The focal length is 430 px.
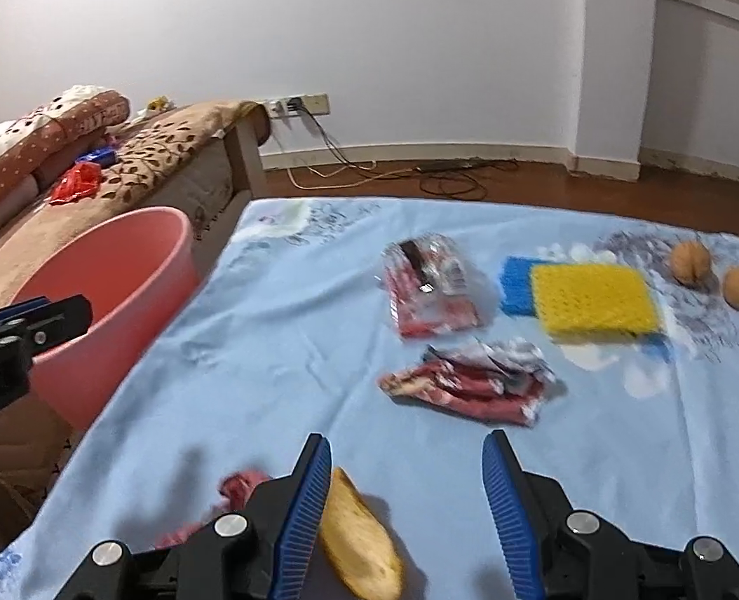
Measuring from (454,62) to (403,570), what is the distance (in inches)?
67.31

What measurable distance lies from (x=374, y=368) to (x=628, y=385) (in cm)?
15.4

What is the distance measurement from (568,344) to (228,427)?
21.3 centimetres

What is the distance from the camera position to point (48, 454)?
427 millimetres

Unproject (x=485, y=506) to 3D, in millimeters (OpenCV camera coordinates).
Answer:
(53, 96, 179)

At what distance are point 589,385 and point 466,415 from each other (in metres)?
0.076

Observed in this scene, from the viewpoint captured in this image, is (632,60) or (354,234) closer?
(354,234)

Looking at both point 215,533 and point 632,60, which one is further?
point 632,60

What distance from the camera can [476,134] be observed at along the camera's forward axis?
165.0 centimetres

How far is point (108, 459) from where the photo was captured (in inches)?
8.61

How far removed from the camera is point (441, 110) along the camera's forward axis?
1615 millimetres

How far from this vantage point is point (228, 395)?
25.4 cm

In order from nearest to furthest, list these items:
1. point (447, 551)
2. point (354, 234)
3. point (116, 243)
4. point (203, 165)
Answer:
point (447, 551) → point (354, 234) → point (116, 243) → point (203, 165)

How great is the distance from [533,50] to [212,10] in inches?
51.80

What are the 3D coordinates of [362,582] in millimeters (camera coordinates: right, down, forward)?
(-5, 113, 147)

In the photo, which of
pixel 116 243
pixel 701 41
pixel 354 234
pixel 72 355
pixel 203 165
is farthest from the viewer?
pixel 701 41

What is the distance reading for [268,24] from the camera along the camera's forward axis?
4.834 feet

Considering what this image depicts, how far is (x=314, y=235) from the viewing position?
0.383m

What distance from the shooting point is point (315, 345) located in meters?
0.279

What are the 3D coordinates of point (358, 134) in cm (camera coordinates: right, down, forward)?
(-5.6, -70.2, 173.8)

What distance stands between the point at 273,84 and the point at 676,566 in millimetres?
1922

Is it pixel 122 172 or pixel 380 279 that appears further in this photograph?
pixel 122 172

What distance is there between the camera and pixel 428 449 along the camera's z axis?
0.210 metres
